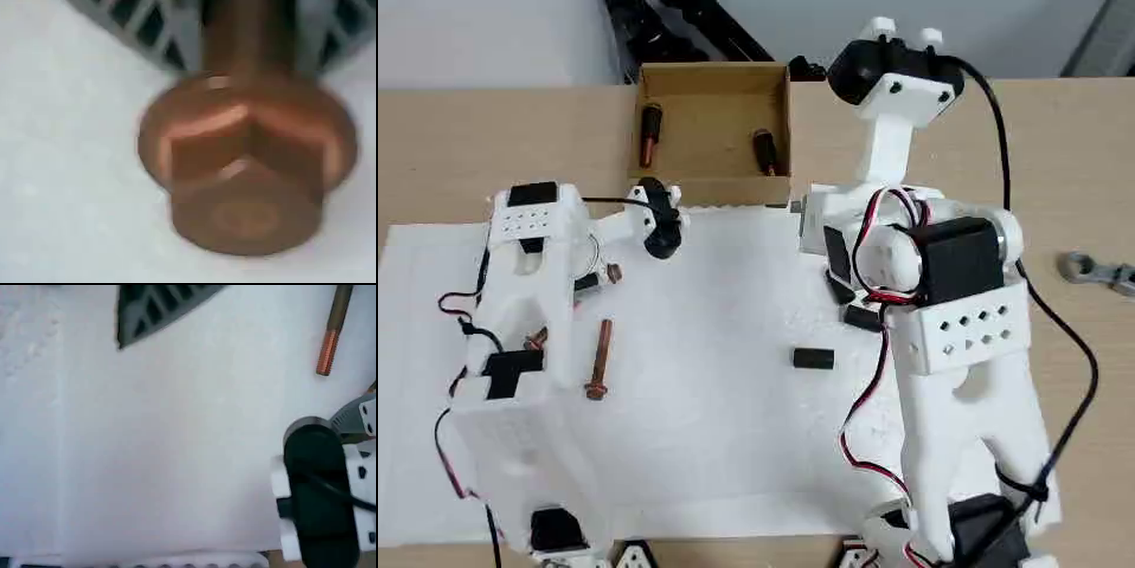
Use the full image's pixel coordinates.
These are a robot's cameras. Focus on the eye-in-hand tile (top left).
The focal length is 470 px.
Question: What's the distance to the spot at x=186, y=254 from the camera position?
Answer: 13.9 cm

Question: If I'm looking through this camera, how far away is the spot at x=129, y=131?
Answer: 12.3 cm

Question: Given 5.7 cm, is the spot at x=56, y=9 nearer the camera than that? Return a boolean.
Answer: false

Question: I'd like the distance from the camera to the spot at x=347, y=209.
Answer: 13.7 cm

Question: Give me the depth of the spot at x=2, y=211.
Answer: 12.9 cm

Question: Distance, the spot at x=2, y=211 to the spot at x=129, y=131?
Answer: 4.5 cm

